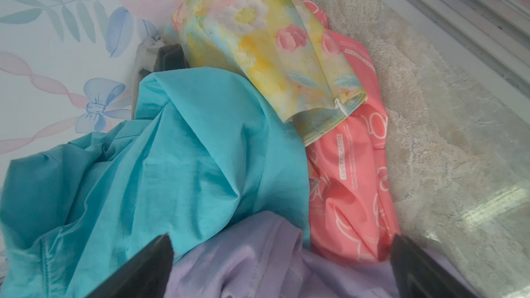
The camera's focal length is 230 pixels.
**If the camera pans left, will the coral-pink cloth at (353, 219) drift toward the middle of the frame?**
No

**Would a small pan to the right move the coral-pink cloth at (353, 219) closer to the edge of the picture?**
No

